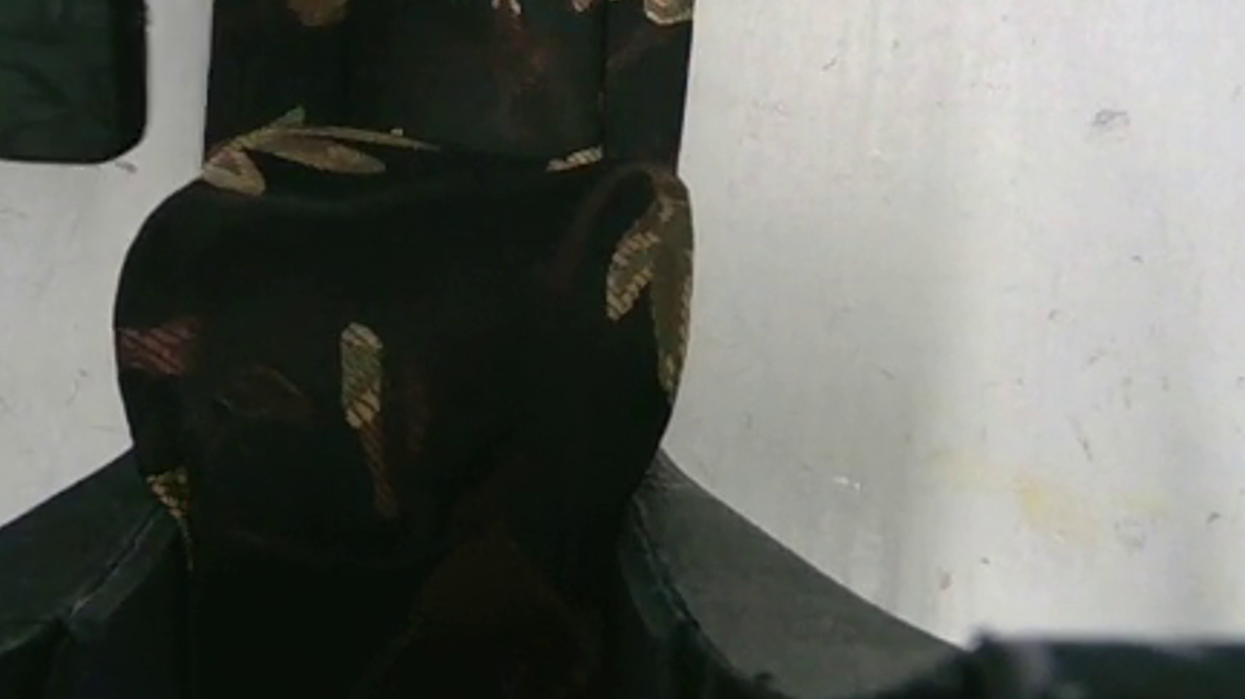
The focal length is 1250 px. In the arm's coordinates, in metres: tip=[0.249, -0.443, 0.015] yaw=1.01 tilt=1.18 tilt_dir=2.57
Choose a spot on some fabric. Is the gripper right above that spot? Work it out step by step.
Fabric: at (406, 280)
Going straight down, the gripper lands at: (421, 395)
Error right in the picture ≈ 0.000 m
Error up in the picture ≈ 0.000 m
Picture right, in the arm's axes = (cos(yaw), sin(yaw)) = (cos(1.01), sin(1.01)) = (0.532, 0.847)
Picture up, in the arm's axes = (-sin(yaw), cos(yaw)) = (-0.847, 0.532)
Move = error right * picture right + error up * picture up = 0.000 * (0.532, 0.847) + 0.000 * (-0.847, 0.532) = (0.000, 0.000) m
Target = tip + move = (0.249, -0.443) + (0.000, 0.000) = (0.249, -0.443) m
Length of the move = sqrt(0.000^2 + 0.000^2) = 0.000 m
Lined up (within 0.02 m)? 0.000 < 0.02, so yes
